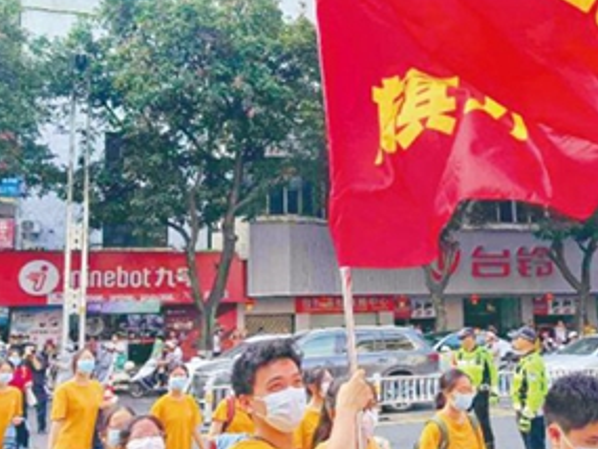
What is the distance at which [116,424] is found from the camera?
4.38 metres

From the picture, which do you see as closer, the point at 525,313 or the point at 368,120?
the point at 368,120

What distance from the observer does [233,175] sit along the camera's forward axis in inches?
1003

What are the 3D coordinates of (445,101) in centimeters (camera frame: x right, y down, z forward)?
(67, -56, 352)

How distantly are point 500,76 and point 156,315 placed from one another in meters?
26.8

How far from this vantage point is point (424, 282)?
2994cm

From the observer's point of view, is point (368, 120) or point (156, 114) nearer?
point (368, 120)

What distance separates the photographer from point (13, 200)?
37.1m

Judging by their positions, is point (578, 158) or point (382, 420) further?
point (382, 420)

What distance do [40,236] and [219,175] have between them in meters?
12.1

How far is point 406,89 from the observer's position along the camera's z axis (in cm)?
350

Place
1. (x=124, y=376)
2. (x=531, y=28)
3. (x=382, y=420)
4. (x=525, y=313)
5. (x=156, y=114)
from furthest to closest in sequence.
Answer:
(x=525, y=313) > (x=156, y=114) > (x=124, y=376) > (x=382, y=420) > (x=531, y=28)

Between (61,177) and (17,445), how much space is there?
64.3 feet

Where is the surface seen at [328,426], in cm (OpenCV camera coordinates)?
(17, 112, 434)

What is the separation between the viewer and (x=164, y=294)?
28.4 meters

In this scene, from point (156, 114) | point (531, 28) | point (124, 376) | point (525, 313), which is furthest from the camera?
point (525, 313)

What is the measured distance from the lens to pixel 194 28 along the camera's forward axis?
2415 cm

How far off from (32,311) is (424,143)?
27.6 metres

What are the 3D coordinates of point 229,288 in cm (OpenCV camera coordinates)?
(-237, 227, 2848)

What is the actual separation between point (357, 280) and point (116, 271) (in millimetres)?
8582

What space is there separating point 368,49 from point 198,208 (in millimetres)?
23199

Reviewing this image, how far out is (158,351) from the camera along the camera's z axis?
77.9ft

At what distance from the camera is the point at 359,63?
344 cm
